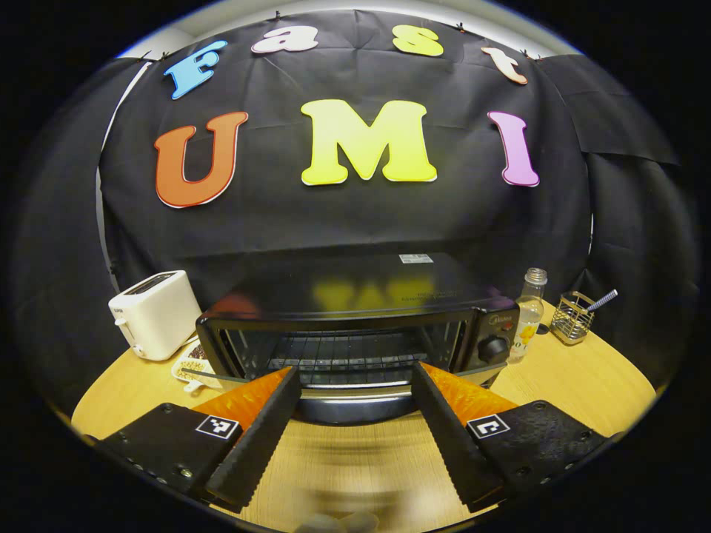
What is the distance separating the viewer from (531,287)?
0.273 metres

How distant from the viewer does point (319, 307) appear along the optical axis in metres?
0.202

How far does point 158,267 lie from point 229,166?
373mm

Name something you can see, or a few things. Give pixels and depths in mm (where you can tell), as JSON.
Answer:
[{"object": "wooden table", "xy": [577, 392]}, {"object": "straw", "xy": [603, 300]}, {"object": "white toaster", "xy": [155, 323]}, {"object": "wire rack", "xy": [347, 355]}, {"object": "black electric oven", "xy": [362, 296], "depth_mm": 221}, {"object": "small glass bottle", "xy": [531, 311]}]

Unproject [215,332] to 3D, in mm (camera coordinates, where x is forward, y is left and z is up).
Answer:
(189, 133, -70)

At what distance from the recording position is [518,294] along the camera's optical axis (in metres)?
0.605

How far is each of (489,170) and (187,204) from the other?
792 millimetres

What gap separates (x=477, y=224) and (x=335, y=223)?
1.173 ft

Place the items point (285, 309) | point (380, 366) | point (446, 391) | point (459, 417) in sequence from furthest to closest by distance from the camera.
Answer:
point (380, 366) > point (285, 309) > point (446, 391) > point (459, 417)

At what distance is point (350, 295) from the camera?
22.6 cm

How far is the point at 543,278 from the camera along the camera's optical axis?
0.263 m

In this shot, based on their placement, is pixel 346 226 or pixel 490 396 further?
pixel 346 226

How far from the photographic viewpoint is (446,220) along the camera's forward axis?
1.752 feet

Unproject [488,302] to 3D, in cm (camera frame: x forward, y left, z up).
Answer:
(18.9, -12.1, -3.6)

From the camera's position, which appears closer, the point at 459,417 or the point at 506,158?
the point at 459,417

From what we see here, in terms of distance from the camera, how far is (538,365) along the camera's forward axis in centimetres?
27.9

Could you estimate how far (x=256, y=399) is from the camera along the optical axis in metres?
0.095

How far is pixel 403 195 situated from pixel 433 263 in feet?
0.892
